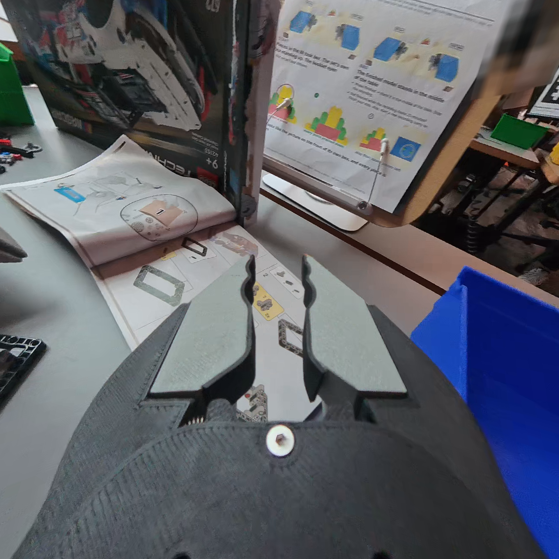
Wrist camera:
[INFO] camera distance the blue bin at (499, 363) minus the point at (304, 406) (centimetres): 5.0
[INFO] line length the point at (456, 343) to the blue bin at (499, 363) (centimetres): 14.9
[INFO] deeper object, the point at (366, 502) vs the point at (239, 14): point at (239, 14)
[INFO] the point at (392, 510) camera distance (centimetres): 4.1
[INFO] the point at (415, 167)-the point at (456, 343) closer to camera: point at (456, 343)
